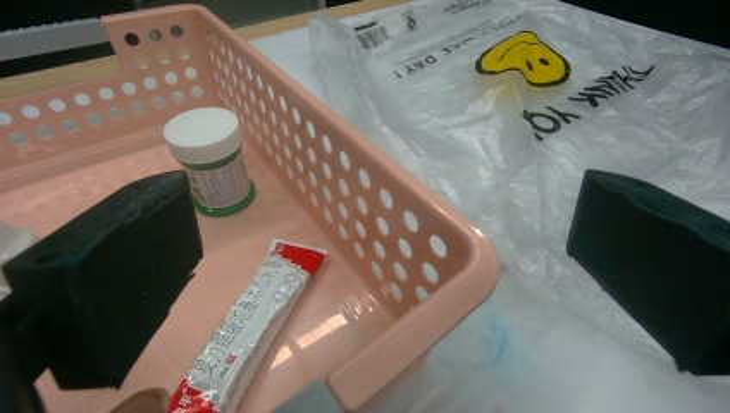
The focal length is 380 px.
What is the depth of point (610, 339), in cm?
18.3
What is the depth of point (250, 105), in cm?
24.6
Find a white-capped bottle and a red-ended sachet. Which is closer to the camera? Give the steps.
White-capped bottle: at (209, 160), depth: about 20.5 cm
Red-ended sachet: at (248, 332), depth: about 16.7 cm
Depths: 16.7 < 20.5
Closer: red-ended sachet
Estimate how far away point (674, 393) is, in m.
0.166
